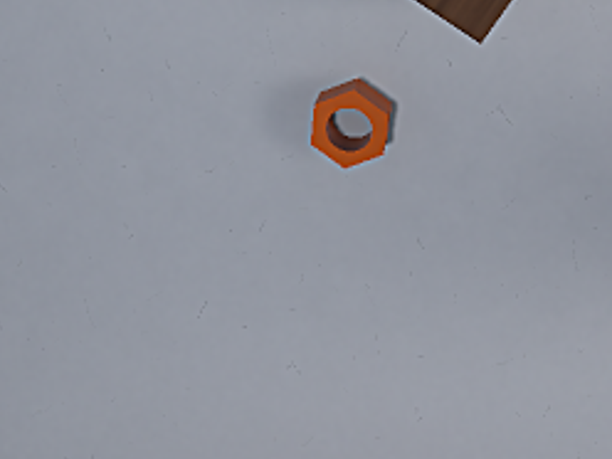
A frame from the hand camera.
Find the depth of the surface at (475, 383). 0.511 metres
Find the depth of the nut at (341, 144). 0.454 metres
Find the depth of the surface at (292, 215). 0.486 metres
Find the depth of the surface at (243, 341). 0.522 metres
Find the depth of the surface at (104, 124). 0.481 metres
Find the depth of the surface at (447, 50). 0.438 metres
